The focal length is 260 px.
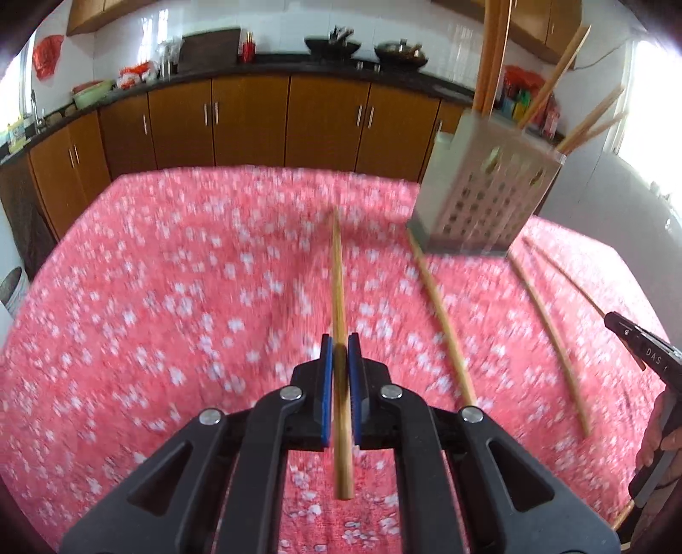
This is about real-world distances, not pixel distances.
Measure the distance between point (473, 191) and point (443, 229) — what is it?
0.160 feet

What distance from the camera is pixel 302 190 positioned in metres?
0.30

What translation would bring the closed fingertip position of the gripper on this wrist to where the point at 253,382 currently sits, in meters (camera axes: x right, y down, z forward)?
(-0.051, 0.028, 0.011)

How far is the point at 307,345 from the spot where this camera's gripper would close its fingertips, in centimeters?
4.2

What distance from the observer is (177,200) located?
0.852 feet

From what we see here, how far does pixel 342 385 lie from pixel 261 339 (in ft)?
0.24

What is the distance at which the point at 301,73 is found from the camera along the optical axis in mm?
915

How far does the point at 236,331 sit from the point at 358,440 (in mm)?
122

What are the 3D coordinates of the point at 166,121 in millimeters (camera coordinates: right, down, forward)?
(-889, -807, 943)

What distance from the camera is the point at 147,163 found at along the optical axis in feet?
3.54

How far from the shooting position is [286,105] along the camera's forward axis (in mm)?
1027

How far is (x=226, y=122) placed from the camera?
3.402 ft

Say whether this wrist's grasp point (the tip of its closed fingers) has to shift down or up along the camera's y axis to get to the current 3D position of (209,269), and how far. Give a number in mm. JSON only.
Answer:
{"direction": "up", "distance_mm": 42}

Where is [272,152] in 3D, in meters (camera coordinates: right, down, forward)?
(-0.346, -0.644, 1.204)

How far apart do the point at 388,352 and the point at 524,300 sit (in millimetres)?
174

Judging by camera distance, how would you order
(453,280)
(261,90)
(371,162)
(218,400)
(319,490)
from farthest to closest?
(371,162)
(261,90)
(453,280)
(218,400)
(319,490)

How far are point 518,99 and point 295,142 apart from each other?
1.73 meters

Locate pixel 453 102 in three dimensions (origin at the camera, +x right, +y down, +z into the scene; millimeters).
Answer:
(595, -920, 1053)

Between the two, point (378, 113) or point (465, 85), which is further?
point (465, 85)

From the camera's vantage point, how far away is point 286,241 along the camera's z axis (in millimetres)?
233

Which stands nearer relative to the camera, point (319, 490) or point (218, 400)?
point (319, 490)

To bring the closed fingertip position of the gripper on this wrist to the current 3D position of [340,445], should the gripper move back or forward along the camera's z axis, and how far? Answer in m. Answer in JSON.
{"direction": "back", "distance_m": 0.033}

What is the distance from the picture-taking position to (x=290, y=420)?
70mm

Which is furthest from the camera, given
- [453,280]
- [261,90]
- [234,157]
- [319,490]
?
[234,157]

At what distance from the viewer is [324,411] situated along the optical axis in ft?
0.24

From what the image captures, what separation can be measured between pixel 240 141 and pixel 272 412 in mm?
1376

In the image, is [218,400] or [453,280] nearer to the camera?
[218,400]
